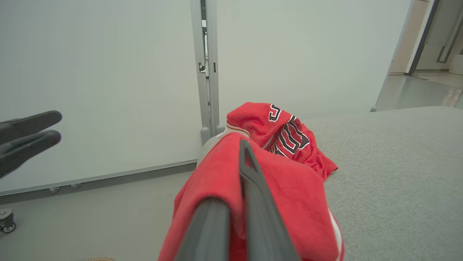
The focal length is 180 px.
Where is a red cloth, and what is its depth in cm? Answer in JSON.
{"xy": [272, 127], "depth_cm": 29.0}
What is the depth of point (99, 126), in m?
0.641
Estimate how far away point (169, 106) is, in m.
0.686
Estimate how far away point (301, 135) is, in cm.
30.3
